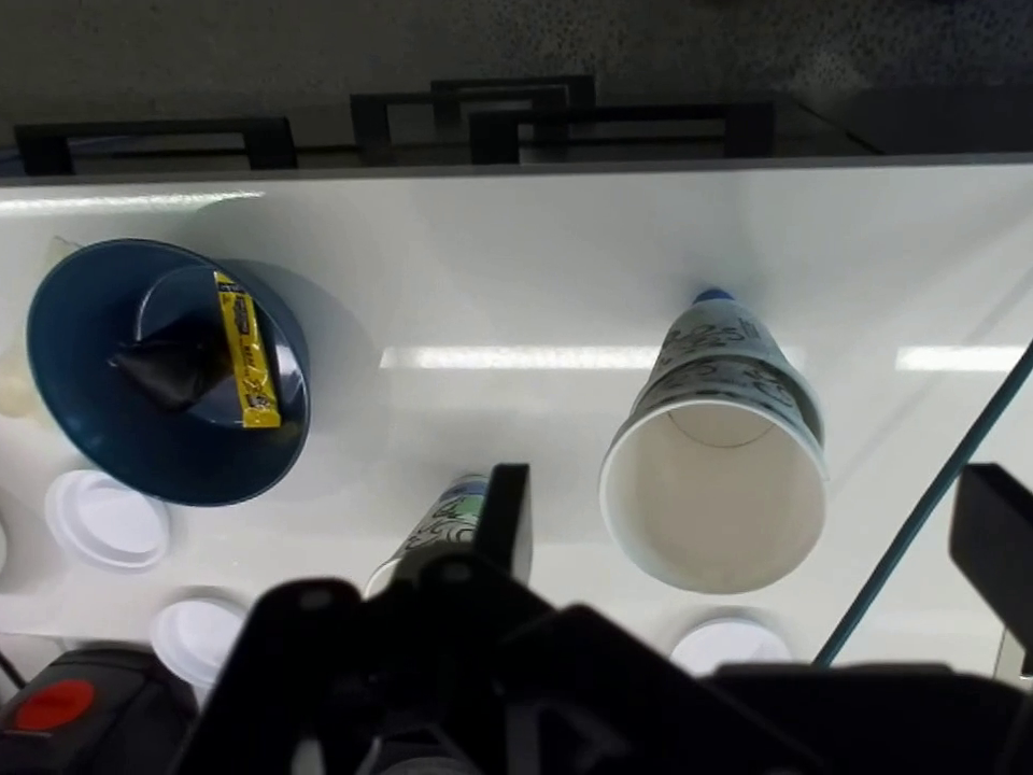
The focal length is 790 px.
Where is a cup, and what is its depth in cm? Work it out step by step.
Location: (709, 480)
Edge pixels: (666, 582), (784, 357)
Size in the image = √((784 − 666)² + (582 − 357)²) = 254 px
Actual size ≈ 11.1 cm
Depth = focal length × actual size ÷ size in the image = 790 × 11.1 ÷ 254 = 34.5 cm
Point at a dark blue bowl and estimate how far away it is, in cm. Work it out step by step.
Location: (198, 461)
Edge pixels: (137, 490), (198, 255)
Size in the image = √((198 − 137)² + (490 − 255)²) = 243 px
Actual size ≈ 15.6 cm
Depth = focal length × actual size ÷ size in the image = 790 × 15.6 ÷ 243 = 50.7 cm
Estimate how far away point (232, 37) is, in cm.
131.6
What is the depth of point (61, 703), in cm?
60.8
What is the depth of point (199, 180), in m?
0.508
